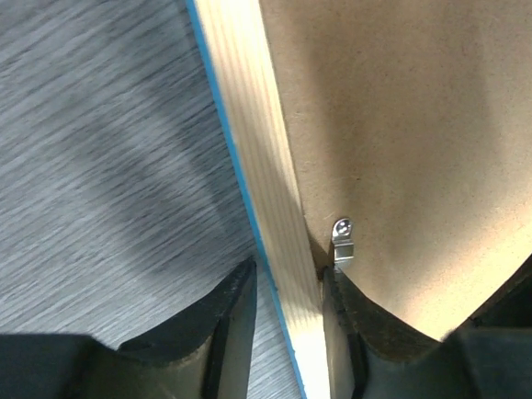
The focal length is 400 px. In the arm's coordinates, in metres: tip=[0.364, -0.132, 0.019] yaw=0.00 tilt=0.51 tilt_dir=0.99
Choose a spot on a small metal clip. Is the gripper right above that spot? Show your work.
Small metal clip: pixel (341, 230)
Where the gripper would land: (287, 270)
Gap right in the picture ≈ 0.019 m
Gap up in the picture ≈ 0.016 m
Picture right, in the arm's axes = (cos(yaw), sin(yaw)) = (cos(0.00), sin(0.00)) = (1.000, 0.000)
Picture up, in the arm's axes = (-sin(yaw), cos(yaw)) = (0.000, 1.000)
Move = gap right * picture right + gap up * picture up = 0.019 * (1.000, 0.000) + 0.016 * (0.000, 1.000) = (0.019, 0.016) m
Goal = tip + move = (0.364, -0.132) + (0.019, 0.016) = (0.383, -0.116) m
Length of the move = sqrt(0.019^2 + 0.016^2) = 0.025 m
Lined up (within 0.02 m)? 0.025 >= 0.02, so no
